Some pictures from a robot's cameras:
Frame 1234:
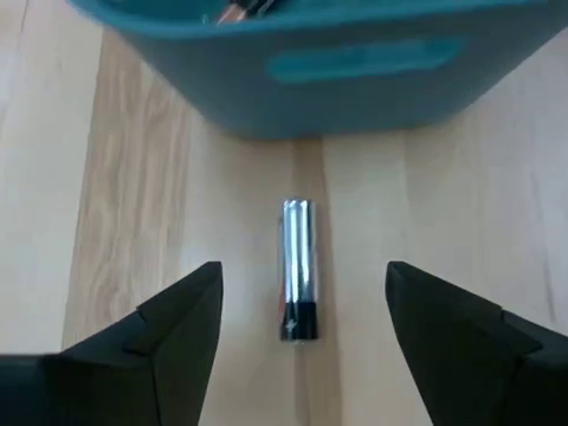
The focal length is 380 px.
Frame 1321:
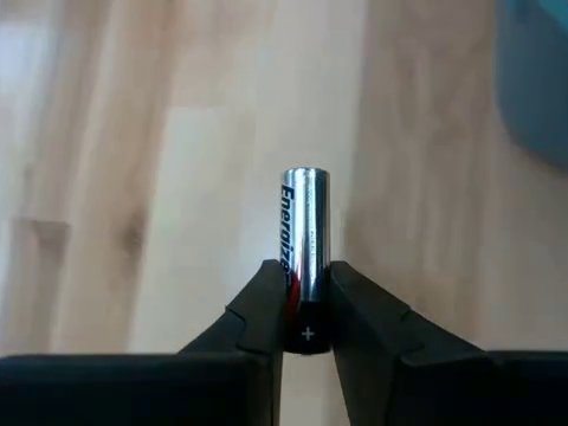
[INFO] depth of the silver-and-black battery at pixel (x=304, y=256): 3.9 inches.
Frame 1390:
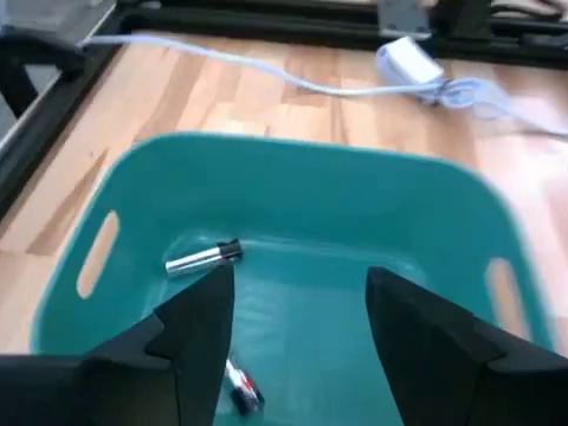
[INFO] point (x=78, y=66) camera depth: 13.4 inches.
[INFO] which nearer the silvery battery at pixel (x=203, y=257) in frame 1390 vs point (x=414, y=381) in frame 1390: Point (x=414, y=381) in frame 1390.
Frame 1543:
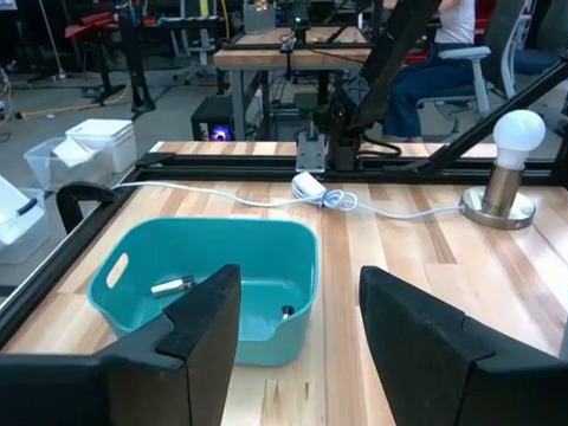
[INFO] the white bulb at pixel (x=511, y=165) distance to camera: 20.7 inches.
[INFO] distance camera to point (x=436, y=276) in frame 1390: 9.6 inches.
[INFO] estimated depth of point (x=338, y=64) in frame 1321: 6.1 inches.
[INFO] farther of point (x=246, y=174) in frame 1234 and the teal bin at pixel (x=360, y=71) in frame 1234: Point (x=246, y=174) in frame 1234.
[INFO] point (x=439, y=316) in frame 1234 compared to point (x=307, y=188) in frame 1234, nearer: Point (x=439, y=316) in frame 1234.
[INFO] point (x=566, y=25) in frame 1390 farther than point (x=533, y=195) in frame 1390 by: 4.7 inches.
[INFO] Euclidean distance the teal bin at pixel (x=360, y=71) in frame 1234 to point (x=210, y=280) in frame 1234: 2.6 inches.
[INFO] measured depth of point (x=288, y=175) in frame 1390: 8.9 inches.
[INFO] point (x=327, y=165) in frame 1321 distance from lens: 5.9 inches.
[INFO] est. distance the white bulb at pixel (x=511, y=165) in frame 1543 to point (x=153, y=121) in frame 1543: 126.0 inches.
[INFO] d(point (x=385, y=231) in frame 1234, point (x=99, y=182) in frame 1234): 4.6 inches.
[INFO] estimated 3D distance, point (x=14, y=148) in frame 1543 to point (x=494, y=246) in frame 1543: 140.0 inches.
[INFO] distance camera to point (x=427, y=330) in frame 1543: 2.8 inches.
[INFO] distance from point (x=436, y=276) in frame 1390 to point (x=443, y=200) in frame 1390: 2.1 inches.
